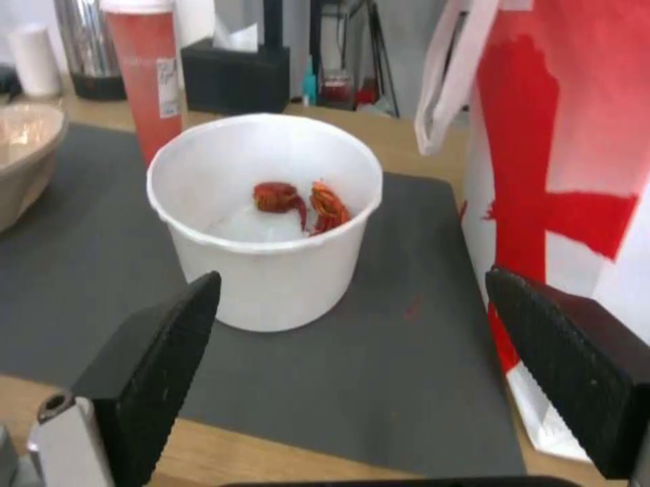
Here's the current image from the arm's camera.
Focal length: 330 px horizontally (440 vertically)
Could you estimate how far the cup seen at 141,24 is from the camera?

about 15.9 in

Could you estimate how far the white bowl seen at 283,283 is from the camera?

about 10.7 in

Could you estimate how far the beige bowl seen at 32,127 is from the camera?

about 18.2 in

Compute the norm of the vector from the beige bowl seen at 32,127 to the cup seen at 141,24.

about 8.4 in

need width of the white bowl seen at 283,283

about 8.2 in

